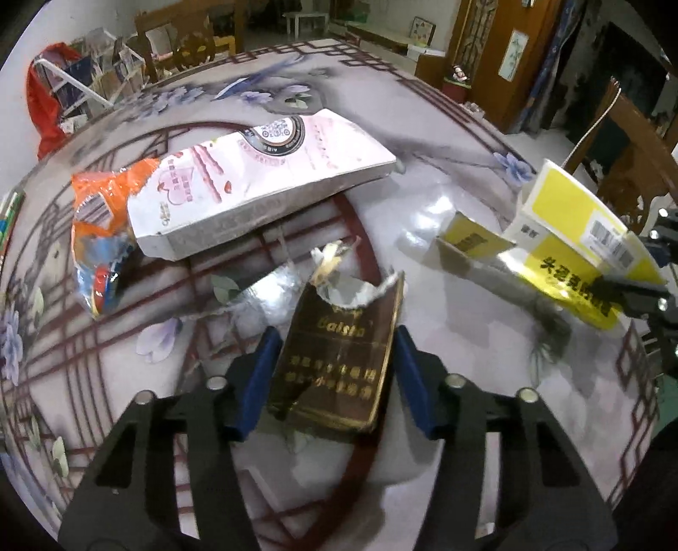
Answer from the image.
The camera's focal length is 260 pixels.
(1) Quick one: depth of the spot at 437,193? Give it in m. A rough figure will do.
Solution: Approx. 0.18 metres
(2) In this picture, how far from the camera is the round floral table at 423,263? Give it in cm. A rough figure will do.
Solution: Approx. 15 centimetres
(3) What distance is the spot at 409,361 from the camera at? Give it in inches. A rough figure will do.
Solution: Approx. 4 inches
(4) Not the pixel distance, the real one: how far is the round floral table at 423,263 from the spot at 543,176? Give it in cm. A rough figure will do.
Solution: Approx. 9 centimetres
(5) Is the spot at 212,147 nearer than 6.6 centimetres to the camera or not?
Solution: No
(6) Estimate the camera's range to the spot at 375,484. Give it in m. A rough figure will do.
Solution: Approx. 0.09 metres
